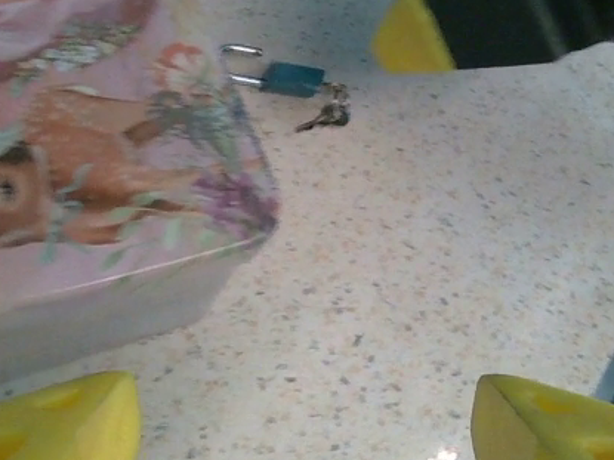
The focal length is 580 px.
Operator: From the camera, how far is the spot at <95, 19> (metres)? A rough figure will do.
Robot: 0.16 metres
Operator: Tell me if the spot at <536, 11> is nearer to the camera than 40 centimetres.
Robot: yes
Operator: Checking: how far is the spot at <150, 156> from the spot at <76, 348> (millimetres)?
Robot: 78 millimetres
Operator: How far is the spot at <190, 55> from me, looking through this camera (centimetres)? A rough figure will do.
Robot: 16 centimetres
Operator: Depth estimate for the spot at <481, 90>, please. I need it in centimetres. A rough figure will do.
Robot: 33 centimetres
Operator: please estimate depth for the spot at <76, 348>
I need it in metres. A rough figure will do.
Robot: 0.19 metres
